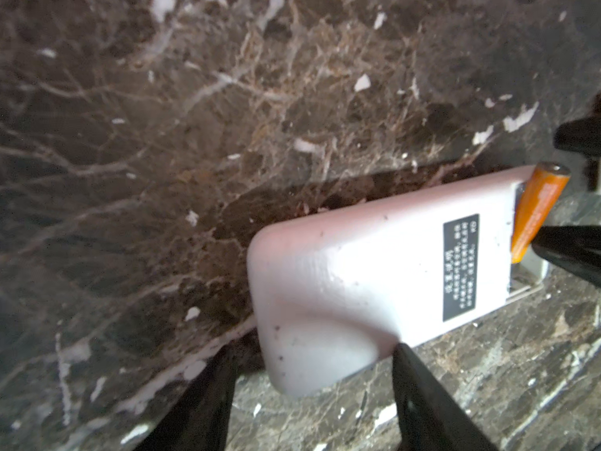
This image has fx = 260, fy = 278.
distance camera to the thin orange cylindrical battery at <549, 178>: 10 cm.
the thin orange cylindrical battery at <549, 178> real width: 1 cm.
